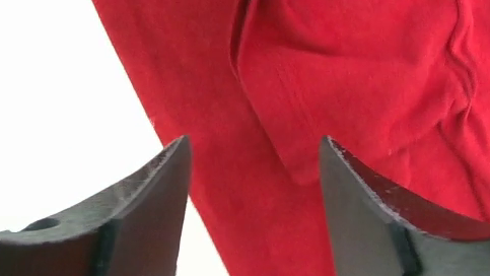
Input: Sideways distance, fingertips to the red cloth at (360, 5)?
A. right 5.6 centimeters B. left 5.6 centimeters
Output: A
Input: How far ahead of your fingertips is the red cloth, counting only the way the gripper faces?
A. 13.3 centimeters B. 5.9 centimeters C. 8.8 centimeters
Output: C
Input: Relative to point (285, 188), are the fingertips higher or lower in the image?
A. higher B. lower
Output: A
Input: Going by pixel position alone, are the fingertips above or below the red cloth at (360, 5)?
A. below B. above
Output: A
